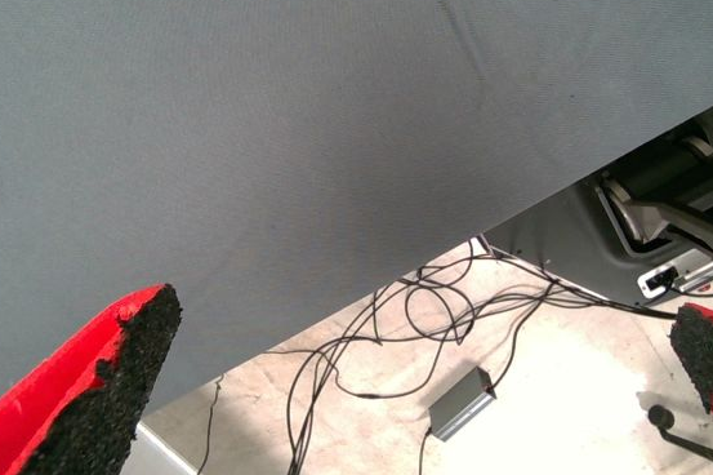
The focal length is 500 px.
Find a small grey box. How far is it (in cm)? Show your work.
Location: (459, 402)
Opposite edges: (447, 391), (471, 418)
Span in the image = sqrt((471 - 447)^2 + (418 - 391)^2) = 36 px
Actual span: about 10.0 cm
Depth = focal length * actual span / span in the image = 500 * 10.0 / 36 = 138.9 cm
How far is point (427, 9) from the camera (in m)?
0.219
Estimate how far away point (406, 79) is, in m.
0.230
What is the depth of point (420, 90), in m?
0.232
